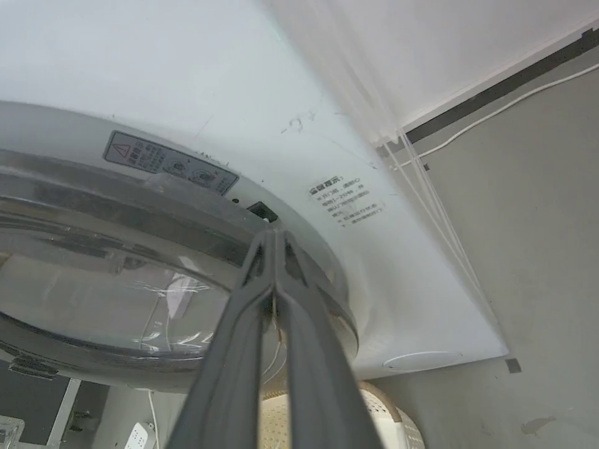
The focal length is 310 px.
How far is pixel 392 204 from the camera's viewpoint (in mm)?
196

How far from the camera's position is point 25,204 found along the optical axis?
0.110 meters

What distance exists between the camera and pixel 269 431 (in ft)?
1.792

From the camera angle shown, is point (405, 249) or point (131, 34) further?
point (405, 249)

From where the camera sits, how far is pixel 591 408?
417 millimetres

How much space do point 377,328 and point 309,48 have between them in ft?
1.036

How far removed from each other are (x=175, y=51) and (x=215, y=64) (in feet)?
0.055

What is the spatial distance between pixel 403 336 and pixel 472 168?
18.94 inches

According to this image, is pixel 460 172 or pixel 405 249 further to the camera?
pixel 460 172

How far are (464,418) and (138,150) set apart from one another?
582mm

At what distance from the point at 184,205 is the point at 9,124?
0.329 ft

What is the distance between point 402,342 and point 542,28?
2.236 ft

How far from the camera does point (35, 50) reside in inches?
4.46

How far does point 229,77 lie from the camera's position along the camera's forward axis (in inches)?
5.09

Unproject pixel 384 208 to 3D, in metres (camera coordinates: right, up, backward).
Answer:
(0.053, 0.010, -0.199)

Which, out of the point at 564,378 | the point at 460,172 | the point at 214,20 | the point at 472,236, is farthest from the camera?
the point at 460,172

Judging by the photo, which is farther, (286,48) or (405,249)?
(405,249)

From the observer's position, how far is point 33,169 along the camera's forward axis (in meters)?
0.111

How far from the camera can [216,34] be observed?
11.6 centimetres

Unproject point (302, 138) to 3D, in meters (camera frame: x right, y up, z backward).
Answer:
(0.001, 0.044, -0.155)

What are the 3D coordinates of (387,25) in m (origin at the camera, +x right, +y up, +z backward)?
(0.173, 0.391, -0.610)

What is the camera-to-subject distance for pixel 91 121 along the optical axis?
0.147m

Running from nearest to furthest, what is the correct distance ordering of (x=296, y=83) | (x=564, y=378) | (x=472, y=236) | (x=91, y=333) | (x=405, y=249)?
(x=296, y=83) < (x=405, y=249) < (x=91, y=333) < (x=564, y=378) < (x=472, y=236)
